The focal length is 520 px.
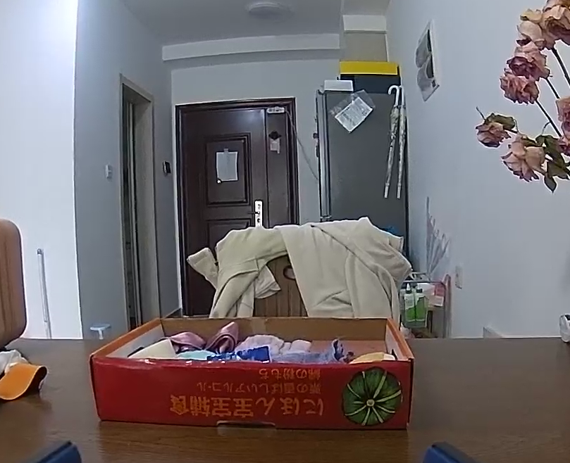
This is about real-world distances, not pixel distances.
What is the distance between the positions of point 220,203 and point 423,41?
117.42 inches

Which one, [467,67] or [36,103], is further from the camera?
[36,103]

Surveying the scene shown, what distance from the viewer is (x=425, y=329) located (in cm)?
222.0

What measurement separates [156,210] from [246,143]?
1.148 meters

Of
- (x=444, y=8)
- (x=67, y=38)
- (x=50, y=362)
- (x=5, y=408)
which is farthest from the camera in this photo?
(x=67, y=38)

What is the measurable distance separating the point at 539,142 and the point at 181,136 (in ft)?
14.876

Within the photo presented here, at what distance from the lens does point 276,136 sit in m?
4.995

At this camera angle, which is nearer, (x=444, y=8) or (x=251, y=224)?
(x=444, y=8)

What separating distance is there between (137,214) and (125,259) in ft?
1.903

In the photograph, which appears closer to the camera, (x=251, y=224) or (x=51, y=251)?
(x=51, y=251)

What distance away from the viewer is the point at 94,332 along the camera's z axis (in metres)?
3.080

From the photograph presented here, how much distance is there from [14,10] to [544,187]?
10.550ft

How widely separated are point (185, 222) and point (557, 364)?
461.0 cm

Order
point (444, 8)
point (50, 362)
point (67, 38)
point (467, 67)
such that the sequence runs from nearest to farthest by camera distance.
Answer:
point (50, 362)
point (467, 67)
point (444, 8)
point (67, 38)

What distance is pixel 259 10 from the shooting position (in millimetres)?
4039

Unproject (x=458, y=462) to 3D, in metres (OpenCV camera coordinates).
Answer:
(0.041, 0.052, 0.108)

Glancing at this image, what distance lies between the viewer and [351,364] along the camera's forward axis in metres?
0.470

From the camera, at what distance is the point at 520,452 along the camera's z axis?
0.404m

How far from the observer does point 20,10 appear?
288.3 centimetres

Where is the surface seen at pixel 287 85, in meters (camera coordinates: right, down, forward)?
(0.030, -1.420, 4.938)

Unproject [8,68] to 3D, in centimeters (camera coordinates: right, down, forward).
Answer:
(-171.3, -110.7, 289.1)

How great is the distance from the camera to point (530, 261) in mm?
1292

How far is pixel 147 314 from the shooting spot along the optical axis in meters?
4.264
